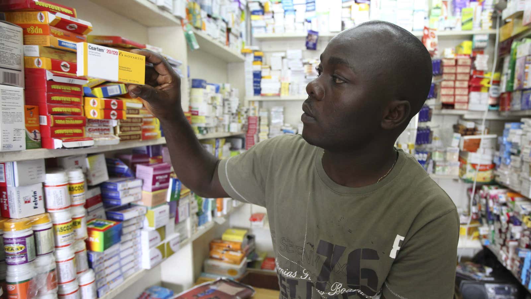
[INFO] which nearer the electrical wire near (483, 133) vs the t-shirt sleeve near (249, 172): t-shirt sleeve
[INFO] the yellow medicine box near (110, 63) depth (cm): 54
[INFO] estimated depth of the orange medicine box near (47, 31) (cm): 67
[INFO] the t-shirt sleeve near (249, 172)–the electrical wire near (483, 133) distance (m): 1.60
